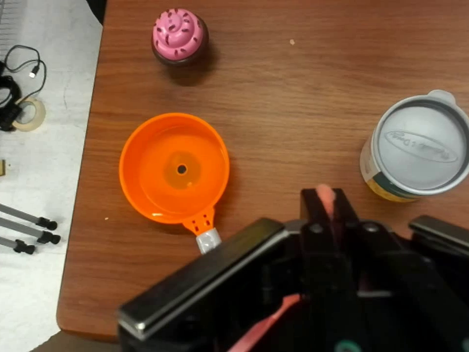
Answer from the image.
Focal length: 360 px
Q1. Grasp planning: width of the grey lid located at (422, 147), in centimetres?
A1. Something like 6.6 cm.

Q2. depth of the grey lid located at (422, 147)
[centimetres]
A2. Close to 24.3 cm.

